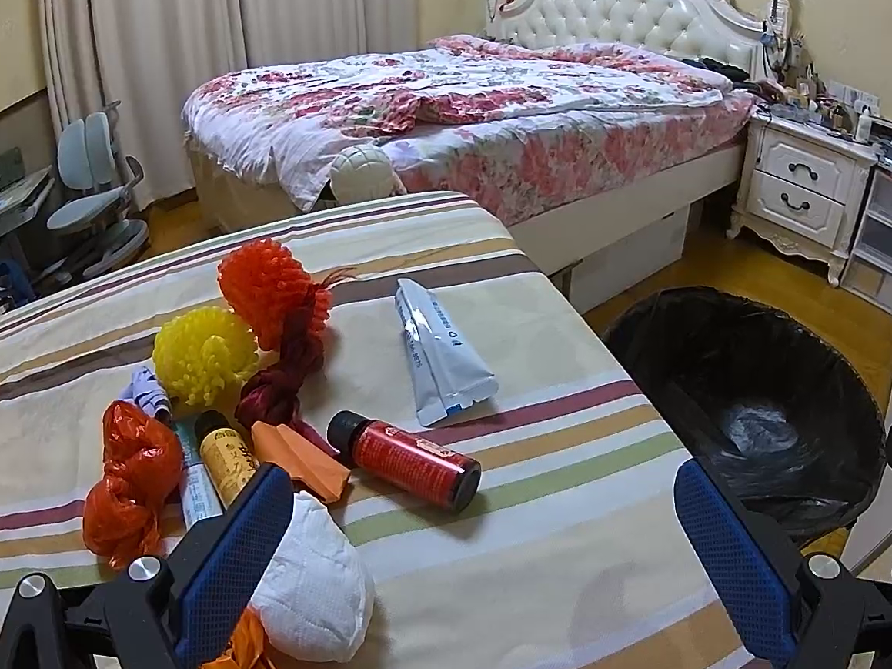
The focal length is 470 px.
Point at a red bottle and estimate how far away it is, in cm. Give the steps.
Position in the image: (410, 458)
Endpoints: (391, 483), (413, 433)
Apparent size = sqrt((413 - 391)^2 + (483 - 433)^2) = 55 px
Actual size: about 2.2 cm
Depth = focal length * actual size / apparent size = 470 * 2.2 / 55 = 18.8 cm
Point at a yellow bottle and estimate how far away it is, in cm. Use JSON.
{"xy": [225, 453], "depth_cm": 17.4}
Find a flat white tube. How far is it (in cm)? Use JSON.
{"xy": [441, 349], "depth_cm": 23.7}
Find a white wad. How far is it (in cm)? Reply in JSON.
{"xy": [314, 580], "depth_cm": 12.9}
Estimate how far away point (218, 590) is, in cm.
6.7
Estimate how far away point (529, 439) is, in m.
0.22
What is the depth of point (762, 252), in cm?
165.7
